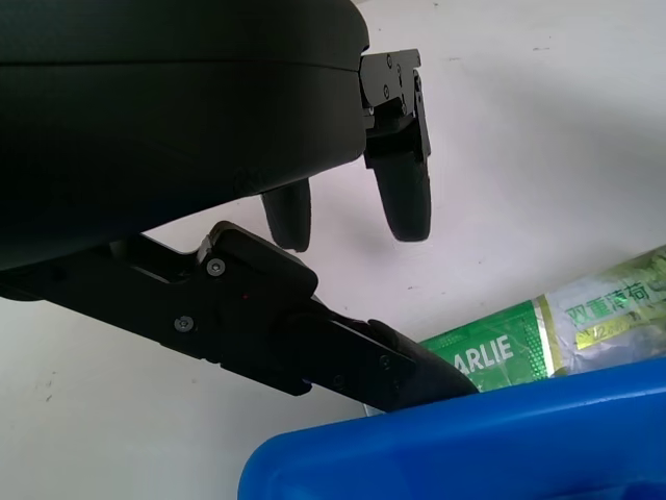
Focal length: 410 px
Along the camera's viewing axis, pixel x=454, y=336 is 15.5 cm out.
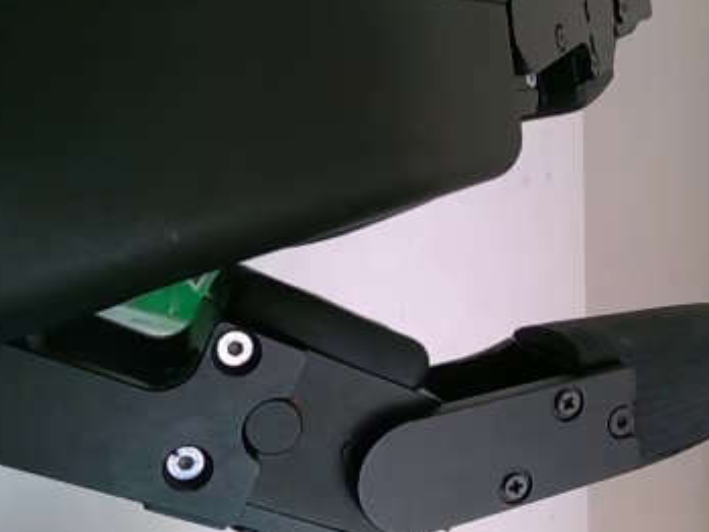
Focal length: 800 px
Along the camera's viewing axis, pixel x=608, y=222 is 53.6 cm out.
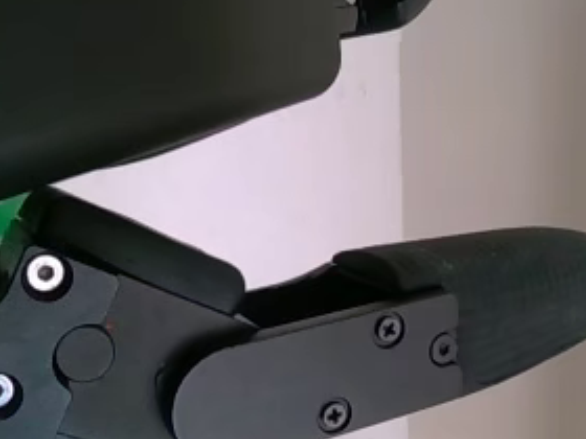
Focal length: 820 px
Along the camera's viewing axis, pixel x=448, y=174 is 55.2 cm out.
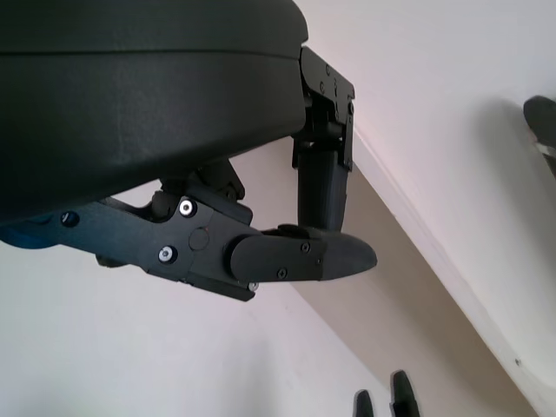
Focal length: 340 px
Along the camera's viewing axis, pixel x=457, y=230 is 67.5 cm out.
